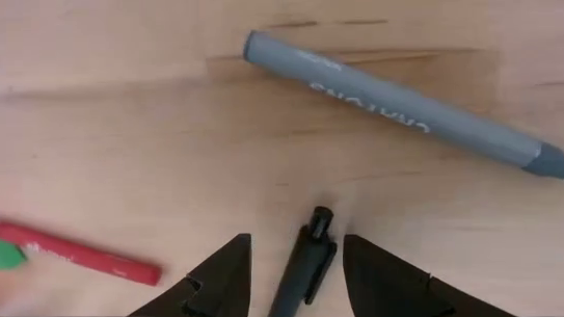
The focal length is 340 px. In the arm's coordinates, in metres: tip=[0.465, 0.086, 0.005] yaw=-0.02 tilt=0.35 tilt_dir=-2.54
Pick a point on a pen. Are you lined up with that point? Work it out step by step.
Pen: pixel (293, 296)
Where the gripper would land: (303, 242)
Offset right in the image ~ -0.002 m
Offset up in the image ~ -0.023 m
Image right, in the arm's axes = (cos(yaw), sin(yaw)) = (cos(-0.02), sin(-0.02)) = (1.000, -0.020)
Image up, in the arm's axes = (-sin(yaw), cos(yaw)) = (0.020, 1.000)
Move = offset right * image right + offset up * image up = -0.002 * (1.000, -0.020) + (-0.023) * (0.020, 1.000) = (-0.002, -0.023) m
Target = tip + move = (0.465, 0.086) + (-0.002, -0.023) = (0.463, 0.063) m
Distance to move = sqrt((-0.002)**2 + (-0.023)**2) = 0.023 m
Lined up (within 0.02 m)? 0.023 >= 0.02, so no
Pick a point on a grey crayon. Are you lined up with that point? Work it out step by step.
Grey crayon: pixel (412, 99)
Where the gripper would land: (303, 242)
Offset right in the image ~ 0.024 m
Offset up in the image ~ 0.049 m
Image right, in the arm's axes = (cos(yaw), sin(yaw)) = (cos(-0.02), sin(-0.02)) = (1.000, -0.020)
Image up, in the arm's axes = (-sin(yaw), cos(yaw)) = (0.020, 1.000)
Move = offset right * image right + offset up * image up = 0.024 * (1.000, -0.020) + 0.049 * (0.020, 1.000) = (0.025, 0.049) m
Target = tip + move = (0.465, 0.086) + (0.025, 0.049) = (0.490, 0.135) m
Distance to move = sqrt(0.025**2 + 0.049**2) = 0.055 m
Lined up (within 0.02 m)? 0.055 >= 0.02, so no
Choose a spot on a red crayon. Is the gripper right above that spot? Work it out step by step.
Red crayon: pixel (76, 253)
Where the gripper would land: (303, 242)
Offset right in the image ~ -0.097 m
Offset up in the image ~ -0.026 m
Image right, in the arm's axes = (cos(yaw), sin(yaw)) = (cos(-0.02), sin(-0.02)) = (1.000, -0.020)
Image up, in the arm's axes = (-sin(yaw), cos(yaw)) = (0.020, 1.000)
Move = offset right * image right + offset up * image up = -0.097 * (1.000, -0.020) + (-0.026) * (0.020, 1.000) = (-0.098, -0.024) m
Target = tip + move = (0.465, 0.086) + (-0.098, -0.024) = (0.367, 0.062) m
Distance to move = sqrt((-0.098)**2 + (-0.024)**2) = 0.101 m
Lined up (within 0.02 m)? 0.101 >= 0.02, so no
